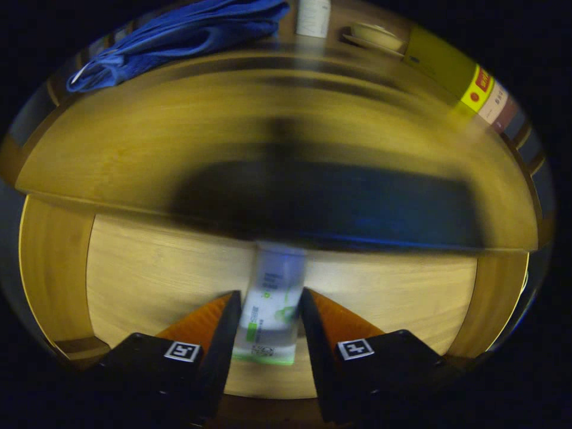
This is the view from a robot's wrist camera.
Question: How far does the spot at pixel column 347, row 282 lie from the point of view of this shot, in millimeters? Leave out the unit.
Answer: 159

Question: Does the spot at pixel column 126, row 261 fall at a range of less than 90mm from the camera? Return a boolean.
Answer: False

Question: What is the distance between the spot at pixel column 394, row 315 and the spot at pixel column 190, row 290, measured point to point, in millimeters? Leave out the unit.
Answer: 207

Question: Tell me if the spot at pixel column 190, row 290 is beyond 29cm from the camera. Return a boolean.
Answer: False

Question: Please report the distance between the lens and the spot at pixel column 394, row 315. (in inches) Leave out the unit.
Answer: 6.2

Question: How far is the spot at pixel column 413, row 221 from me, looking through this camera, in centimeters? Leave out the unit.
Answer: 14.9

